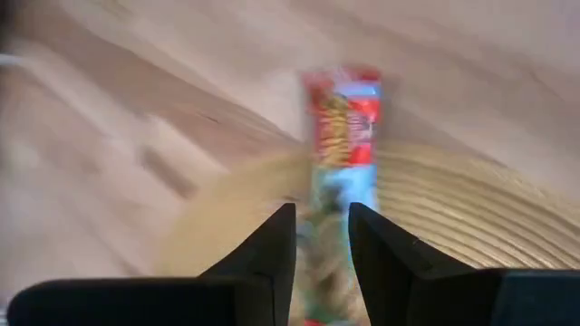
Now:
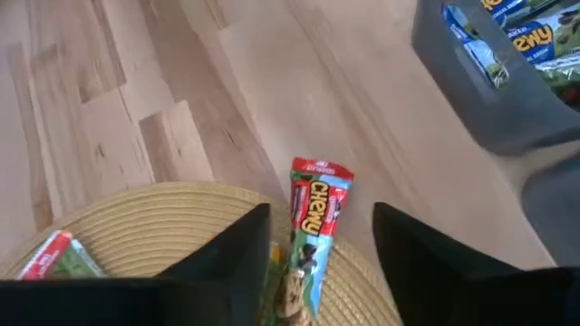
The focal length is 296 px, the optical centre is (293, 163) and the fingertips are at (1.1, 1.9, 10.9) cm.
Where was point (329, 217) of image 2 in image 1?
[355, 141]
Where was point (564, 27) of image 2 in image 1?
out of view
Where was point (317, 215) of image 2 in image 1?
[339, 143]
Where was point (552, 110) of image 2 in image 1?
out of view
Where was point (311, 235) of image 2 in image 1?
[341, 168]
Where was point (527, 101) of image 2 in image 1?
out of view
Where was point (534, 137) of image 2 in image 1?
out of view
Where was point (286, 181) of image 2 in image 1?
[298, 126]
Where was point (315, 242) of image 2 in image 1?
[349, 174]
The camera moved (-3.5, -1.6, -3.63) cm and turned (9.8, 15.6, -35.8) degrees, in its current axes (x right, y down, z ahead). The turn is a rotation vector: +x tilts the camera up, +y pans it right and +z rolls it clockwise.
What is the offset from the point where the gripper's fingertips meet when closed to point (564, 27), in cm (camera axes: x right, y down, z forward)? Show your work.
Match in image 1: out of view, so can't triangulate
Depth by eye ≈ 19.0 cm
Right of the camera ≈ 17.6 cm
Down from the camera ≈ -8.8 cm
From the fingertips = (right, down, depth) − fingertips = (17.6, -8.8, 19.0) − (1.1, 1.9, 10.9) = (16.5, -10.7, 8.1) cm
Between the fingers? no
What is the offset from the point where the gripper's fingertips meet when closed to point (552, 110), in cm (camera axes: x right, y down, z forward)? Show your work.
Match in image 1: out of view, so can't triangulate
Depth by eye ≈ 13.9 cm
Right of the camera ≈ 12.3 cm
Down from the camera ≈ -2.6 cm
From the fingertips = (right, down, depth) − fingertips = (12.3, -2.6, 13.9) − (1.1, 1.9, 10.9) = (11.2, -4.5, 3.0) cm
Between the fingers? no
